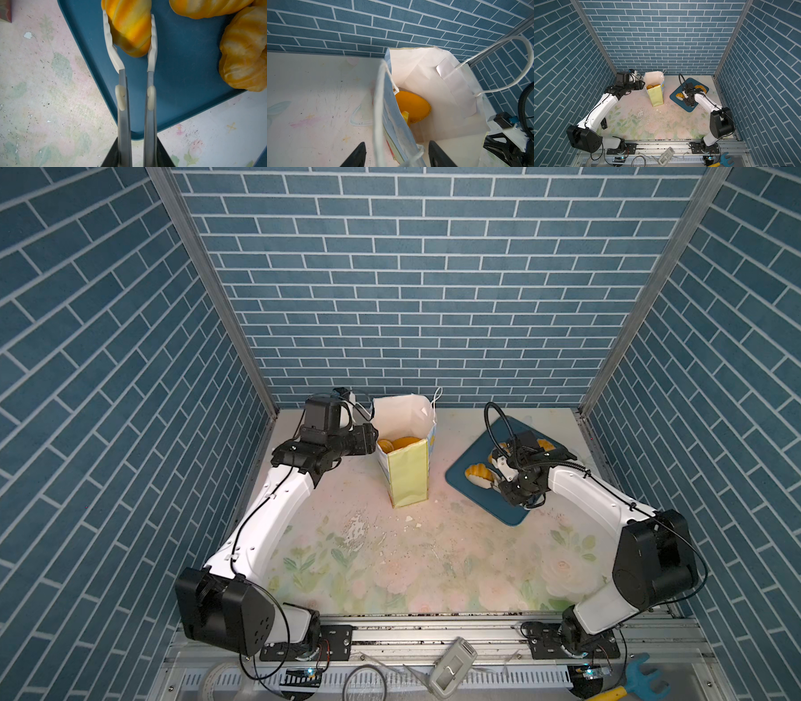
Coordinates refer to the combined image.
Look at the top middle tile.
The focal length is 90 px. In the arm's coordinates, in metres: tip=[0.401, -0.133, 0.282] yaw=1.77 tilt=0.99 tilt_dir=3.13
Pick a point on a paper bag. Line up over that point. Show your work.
Paper bag: at (433, 86)
Where the gripper would land: (371, 145)
Error right in the picture ≈ 0.125 m
Error up in the picture ≈ 0.124 m
Picture right, in the arm's axes = (cos(yaw), sin(yaw)) = (cos(1.77), sin(1.77)) = (-0.198, 0.980)
Picture up, in the arm's axes = (-sin(yaw), cos(yaw)) = (-0.980, -0.198)
Move = error right · picture right + error up · picture up = 0.125 · (-0.198, 0.980) + 0.124 · (-0.980, -0.198) = (-0.146, 0.098) m
Target = tip + move = (0.401, -0.133) + (-0.146, 0.098) = (0.255, -0.035) m
Length of the move = √((-0.146)² + 0.098²) = 0.176 m
Lined up before the move (within 0.02 m)? 0.176 ≥ 0.02, so no
